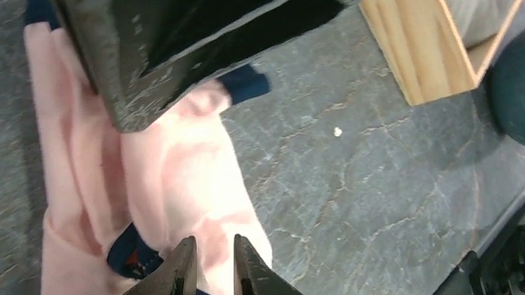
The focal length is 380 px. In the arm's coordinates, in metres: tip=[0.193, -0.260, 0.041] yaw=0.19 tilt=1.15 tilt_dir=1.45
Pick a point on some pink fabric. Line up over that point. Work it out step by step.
Pink fabric: pixel (168, 178)
Going straight down, the gripper lands at: (202, 248)
Error right in the image ≈ -0.018 m
Error up in the image ≈ 0.026 m
Image right, in the arm's axes = (cos(yaw), sin(yaw)) = (cos(0.19), sin(0.19)) = (0.982, 0.189)
Image up, in the arm's axes = (-sin(yaw), cos(yaw)) = (-0.189, 0.982)
Move = error right * image right + error up * image up = -0.018 * (0.982, 0.189) + 0.026 * (-0.189, 0.982) = (-0.023, 0.022) m
New position = tip + move = (0.193, -0.260) + (-0.023, 0.022) = (0.170, -0.238) m
Distance to move = sqrt((-0.023)^2 + 0.022^2) = 0.032 m
Lined up to begin with (within 0.02 m)? 0.032 >= 0.02, so no
